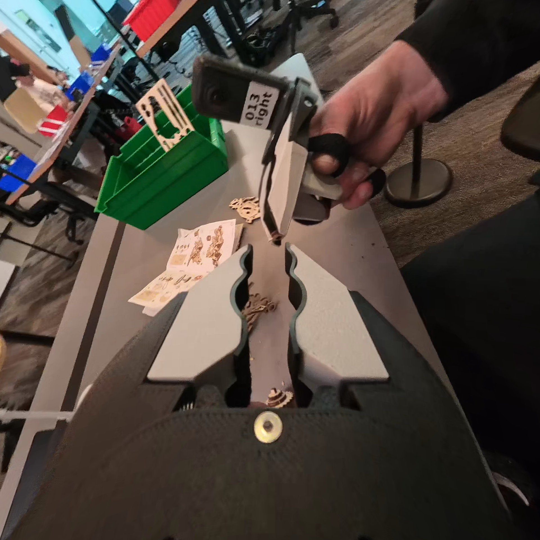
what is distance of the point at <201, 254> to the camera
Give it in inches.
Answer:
about 15.5 in
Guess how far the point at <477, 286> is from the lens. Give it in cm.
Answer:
about 21.1 cm
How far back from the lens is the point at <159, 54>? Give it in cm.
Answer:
about 138.7 cm
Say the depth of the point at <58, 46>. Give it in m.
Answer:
about 4.245 m
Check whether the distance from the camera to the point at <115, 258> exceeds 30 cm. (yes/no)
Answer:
yes
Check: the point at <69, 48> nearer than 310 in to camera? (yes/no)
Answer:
yes
